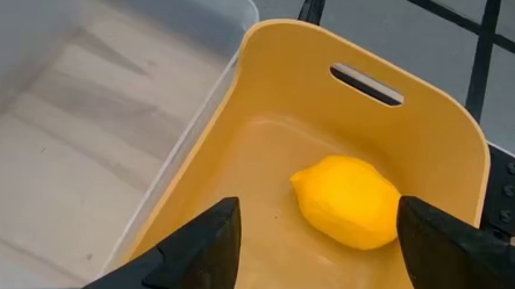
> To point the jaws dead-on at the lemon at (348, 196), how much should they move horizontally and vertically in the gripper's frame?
Right 2.3 cm / down 4.2 cm.
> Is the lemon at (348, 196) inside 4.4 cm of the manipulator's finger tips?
No.
